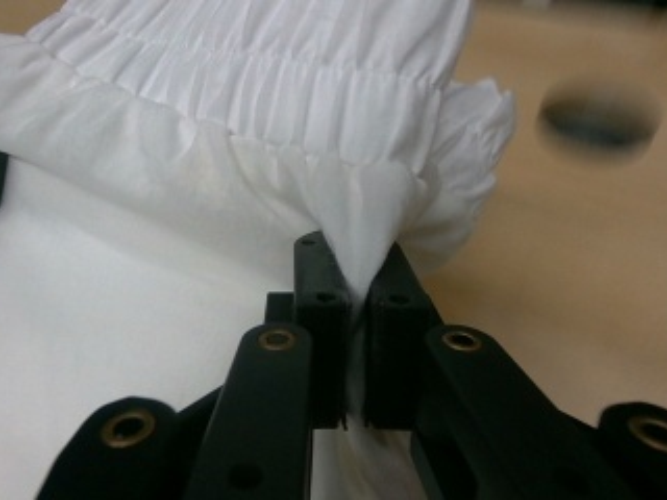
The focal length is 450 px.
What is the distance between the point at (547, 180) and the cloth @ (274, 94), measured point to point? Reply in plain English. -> In the real scene, the point at (547, 180) and the cloth @ (274, 94) are separated by 14.2 cm, point to point.
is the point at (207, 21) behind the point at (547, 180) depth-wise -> no
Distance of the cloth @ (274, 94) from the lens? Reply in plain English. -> From where the picture was taken, the cloth @ (274, 94) is about 11.6 cm away.
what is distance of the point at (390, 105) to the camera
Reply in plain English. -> The point at (390, 105) is at a depth of 10.8 cm.
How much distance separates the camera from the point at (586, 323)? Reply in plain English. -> From the lens, the point at (586, 323) is about 17.1 cm away.
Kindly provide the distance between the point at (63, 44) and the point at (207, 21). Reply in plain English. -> The segment joining the point at (63, 44) and the point at (207, 21) has a length of 4.6 cm.
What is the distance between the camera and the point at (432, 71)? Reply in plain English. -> The point at (432, 71) has a depth from the camera of 11.6 cm.
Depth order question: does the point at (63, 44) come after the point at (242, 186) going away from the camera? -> yes
